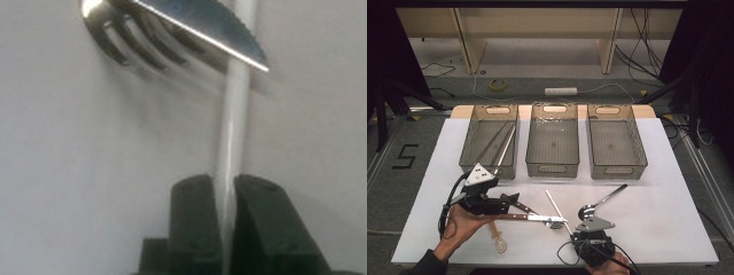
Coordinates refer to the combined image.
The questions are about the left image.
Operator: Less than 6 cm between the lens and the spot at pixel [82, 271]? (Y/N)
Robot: N
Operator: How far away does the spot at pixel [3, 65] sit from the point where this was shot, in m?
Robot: 0.141 m
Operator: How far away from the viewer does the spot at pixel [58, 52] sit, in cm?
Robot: 14.2 cm
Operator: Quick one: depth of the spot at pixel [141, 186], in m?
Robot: 0.120 m
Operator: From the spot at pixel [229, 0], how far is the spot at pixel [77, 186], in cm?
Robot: 7.4 cm
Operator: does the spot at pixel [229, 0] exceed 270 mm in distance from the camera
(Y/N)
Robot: N
